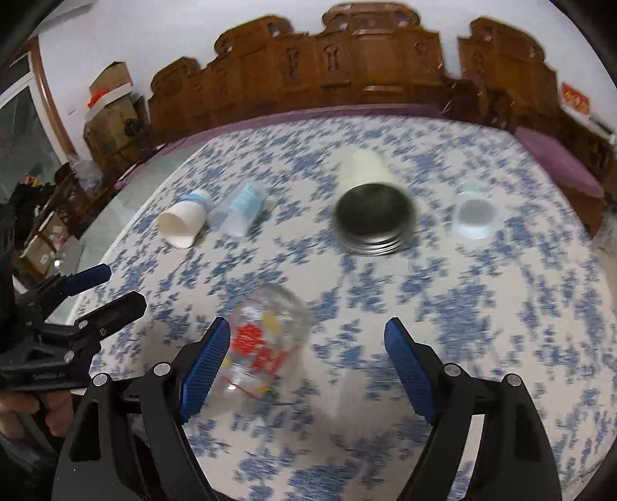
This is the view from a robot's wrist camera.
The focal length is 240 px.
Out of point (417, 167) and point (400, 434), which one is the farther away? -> point (417, 167)
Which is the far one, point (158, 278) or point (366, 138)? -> point (366, 138)
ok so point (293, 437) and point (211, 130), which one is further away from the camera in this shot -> point (211, 130)
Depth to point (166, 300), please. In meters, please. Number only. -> 0.279
